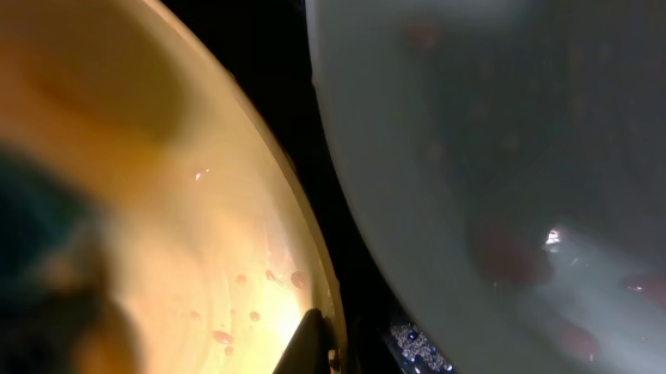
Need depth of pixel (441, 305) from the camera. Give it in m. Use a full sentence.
The estimated depth of pixel (441, 305) from the camera is 0.088 meters.

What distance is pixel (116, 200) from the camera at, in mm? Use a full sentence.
Looking through the camera, pixel (116, 200) is about 106 millimeters away.

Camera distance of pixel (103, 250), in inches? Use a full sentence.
Seen from the camera, pixel (103, 250) lies at a depth of 4.4 inches.

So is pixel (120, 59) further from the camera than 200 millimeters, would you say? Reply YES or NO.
NO

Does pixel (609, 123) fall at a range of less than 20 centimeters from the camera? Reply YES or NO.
YES

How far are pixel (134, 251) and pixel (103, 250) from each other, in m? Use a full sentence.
The vector from pixel (134, 251) to pixel (103, 250) has a length of 0.010 meters.

